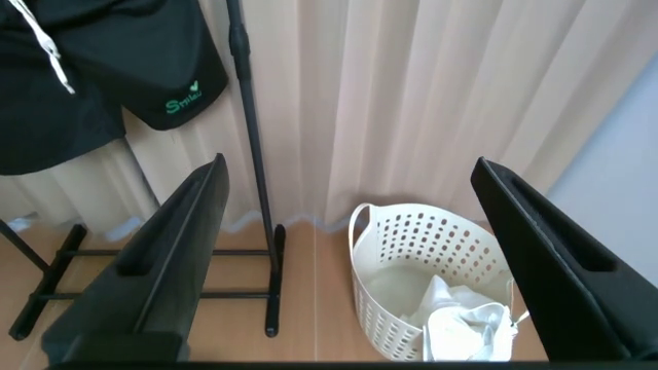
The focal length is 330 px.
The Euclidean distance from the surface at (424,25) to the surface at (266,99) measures 43.3cm.
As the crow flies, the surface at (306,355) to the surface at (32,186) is 108.9cm.
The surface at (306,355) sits 99.9cm from the camera.
